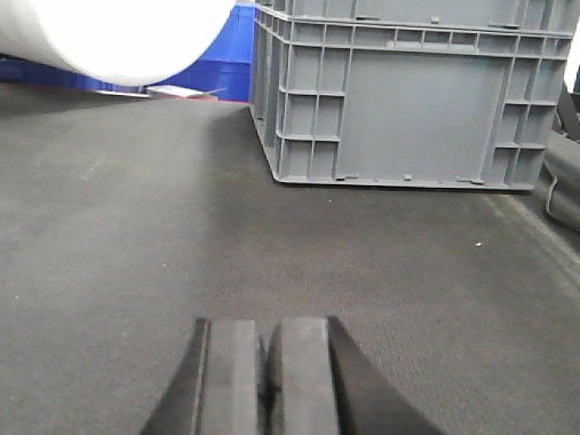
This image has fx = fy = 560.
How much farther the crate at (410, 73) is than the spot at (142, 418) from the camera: 0.43m.
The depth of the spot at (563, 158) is 1.10m.
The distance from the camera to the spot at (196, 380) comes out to 0.09m.
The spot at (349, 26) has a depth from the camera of 0.77m.
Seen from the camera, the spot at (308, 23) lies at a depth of 0.76m.
